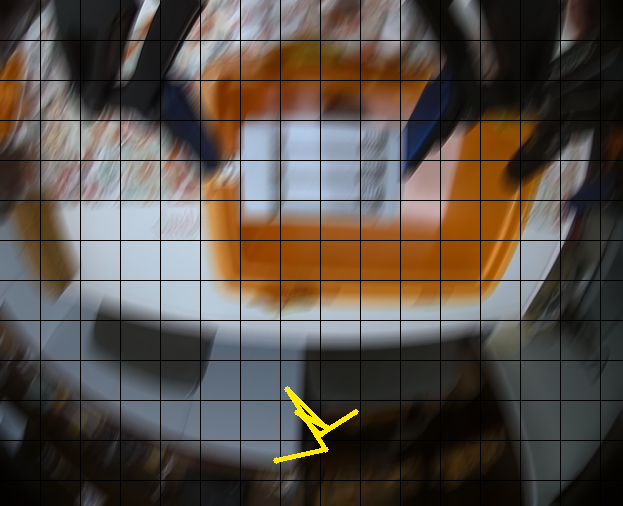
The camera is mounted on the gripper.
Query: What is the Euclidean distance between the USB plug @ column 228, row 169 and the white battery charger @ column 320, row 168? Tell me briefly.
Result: Straight line: 0.046 m.
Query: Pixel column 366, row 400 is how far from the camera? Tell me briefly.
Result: Roughly 0.420 m from the viewpoint.
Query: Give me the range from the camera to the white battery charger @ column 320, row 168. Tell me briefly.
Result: It's about 0.108 m away.
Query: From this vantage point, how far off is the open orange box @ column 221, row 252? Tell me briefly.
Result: Depth: 0.188 m.
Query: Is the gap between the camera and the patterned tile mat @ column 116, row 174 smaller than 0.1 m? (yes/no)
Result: No
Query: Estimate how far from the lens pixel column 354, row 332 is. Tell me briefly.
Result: Roughly 0.452 m.
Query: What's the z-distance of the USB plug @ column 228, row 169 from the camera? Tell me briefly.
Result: 0.113 m or so.
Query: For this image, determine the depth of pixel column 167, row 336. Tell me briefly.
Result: The camera is 0.449 m from pixel column 167, row 336.
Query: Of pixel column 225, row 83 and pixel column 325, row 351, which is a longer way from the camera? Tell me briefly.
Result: Pixel column 325, row 351 sits farther back.
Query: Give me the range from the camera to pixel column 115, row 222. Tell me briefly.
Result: About 0.340 m.
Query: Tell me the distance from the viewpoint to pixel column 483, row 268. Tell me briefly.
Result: It's roughly 0.216 m from the lens.
